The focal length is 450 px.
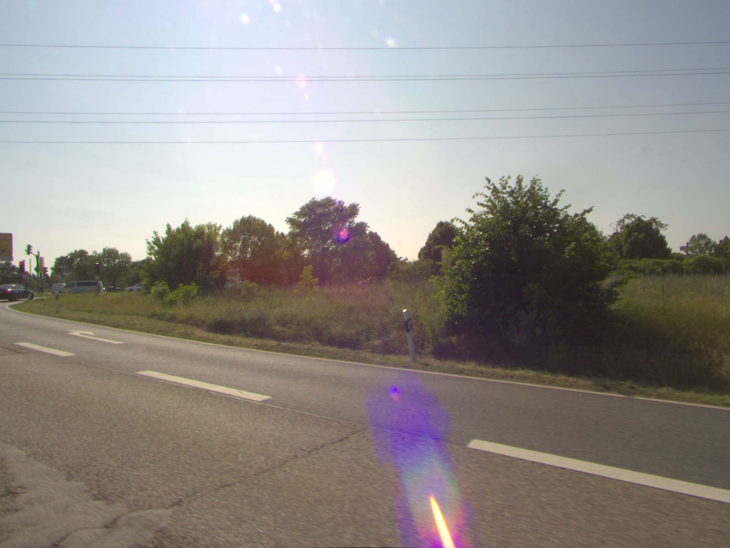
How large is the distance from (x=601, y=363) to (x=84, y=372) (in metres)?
9.56

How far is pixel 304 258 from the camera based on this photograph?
48314 mm

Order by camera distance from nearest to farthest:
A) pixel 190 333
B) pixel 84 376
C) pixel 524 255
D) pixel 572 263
pixel 84 376 → pixel 572 263 → pixel 524 255 → pixel 190 333

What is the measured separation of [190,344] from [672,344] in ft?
36.1

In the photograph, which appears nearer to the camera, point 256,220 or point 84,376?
point 84,376

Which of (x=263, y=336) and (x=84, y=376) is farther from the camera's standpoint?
(x=263, y=336)

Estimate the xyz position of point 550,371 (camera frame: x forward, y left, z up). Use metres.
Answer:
(9.17, -3.79, -1.91)

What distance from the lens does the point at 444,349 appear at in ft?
36.2

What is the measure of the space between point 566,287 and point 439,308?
319 centimetres

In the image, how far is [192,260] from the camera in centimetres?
4423

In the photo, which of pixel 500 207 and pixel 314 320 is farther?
pixel 314 320

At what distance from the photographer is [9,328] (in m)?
14.6

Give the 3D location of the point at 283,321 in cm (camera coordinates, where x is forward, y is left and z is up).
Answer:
(1430, 261, -147)

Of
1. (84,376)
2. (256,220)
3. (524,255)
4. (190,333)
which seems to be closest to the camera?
(84,376)

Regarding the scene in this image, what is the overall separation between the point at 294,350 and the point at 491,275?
489cm

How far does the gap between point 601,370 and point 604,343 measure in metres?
0.78

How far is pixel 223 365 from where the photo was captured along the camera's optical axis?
8.52m

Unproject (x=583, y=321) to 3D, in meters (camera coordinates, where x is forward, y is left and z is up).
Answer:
(9.41, -4.58, -0.95)

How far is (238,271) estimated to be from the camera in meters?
51.4

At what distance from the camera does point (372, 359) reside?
9311 mm

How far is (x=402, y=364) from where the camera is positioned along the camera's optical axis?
8.88 m

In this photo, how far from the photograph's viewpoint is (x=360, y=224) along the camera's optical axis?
48553 mm

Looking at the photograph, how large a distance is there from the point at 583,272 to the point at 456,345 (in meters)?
3.23
